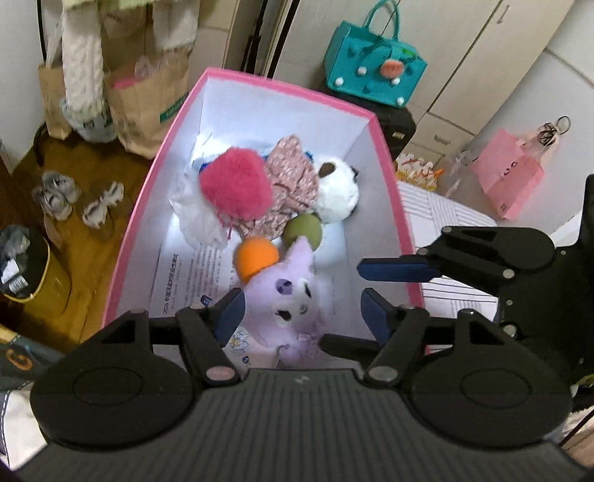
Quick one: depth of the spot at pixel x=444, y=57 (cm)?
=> 81 centimetres
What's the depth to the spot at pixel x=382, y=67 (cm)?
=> 70 centimetres
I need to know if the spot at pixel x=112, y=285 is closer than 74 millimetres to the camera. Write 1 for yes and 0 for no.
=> 0
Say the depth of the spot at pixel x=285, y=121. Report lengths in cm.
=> 31 centimetres
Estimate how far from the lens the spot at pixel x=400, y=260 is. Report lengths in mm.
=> 166 millimetres
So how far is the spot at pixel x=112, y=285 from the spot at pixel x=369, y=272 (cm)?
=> 16 centimetres
